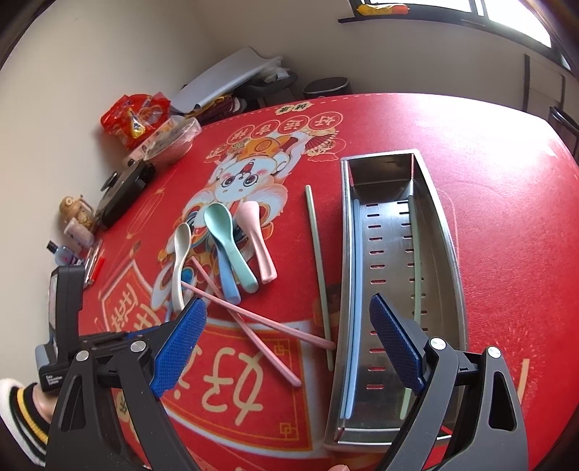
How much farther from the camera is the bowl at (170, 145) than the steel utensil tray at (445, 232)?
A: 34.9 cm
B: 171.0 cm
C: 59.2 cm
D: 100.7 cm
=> A
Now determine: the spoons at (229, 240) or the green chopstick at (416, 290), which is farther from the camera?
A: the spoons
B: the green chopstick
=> A
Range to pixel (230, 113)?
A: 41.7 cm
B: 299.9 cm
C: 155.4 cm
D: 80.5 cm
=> D
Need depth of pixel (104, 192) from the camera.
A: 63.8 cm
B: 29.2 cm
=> A
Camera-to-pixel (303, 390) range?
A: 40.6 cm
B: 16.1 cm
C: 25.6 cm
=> B
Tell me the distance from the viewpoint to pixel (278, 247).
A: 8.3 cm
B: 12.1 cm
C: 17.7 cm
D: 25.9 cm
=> D
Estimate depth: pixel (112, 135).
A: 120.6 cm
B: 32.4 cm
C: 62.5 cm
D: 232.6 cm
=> C
